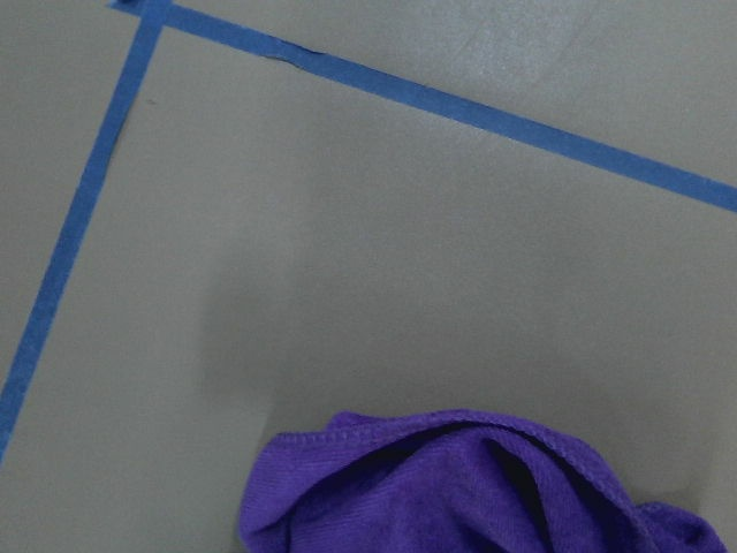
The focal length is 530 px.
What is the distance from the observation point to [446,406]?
0.712 ft

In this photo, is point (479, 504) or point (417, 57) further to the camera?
point (417, 57)

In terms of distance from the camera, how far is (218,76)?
0.22 m

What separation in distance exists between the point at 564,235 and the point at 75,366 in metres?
0.21

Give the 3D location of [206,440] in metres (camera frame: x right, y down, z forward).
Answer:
(-0.066, 0.067, 0.216)

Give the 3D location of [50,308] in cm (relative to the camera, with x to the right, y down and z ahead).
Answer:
(-13.1, 1.4, 21.8)

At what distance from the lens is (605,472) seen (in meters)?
0.19

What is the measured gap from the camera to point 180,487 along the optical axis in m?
0.21

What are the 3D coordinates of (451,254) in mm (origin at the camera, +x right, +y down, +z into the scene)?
(34, -9, 220)

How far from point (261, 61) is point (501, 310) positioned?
144 mm

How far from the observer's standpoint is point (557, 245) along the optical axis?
0.22 m

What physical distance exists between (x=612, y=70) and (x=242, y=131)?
0.16 metres

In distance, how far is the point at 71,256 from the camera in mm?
219

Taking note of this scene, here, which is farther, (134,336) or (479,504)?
(134,336)

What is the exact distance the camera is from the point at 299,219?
0.22m

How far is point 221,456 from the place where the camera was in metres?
0.22

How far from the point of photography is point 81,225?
0.22 m

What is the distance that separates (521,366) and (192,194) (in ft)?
0.50

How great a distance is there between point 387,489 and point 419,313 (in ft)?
0.23

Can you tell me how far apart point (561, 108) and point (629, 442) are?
14.0cm
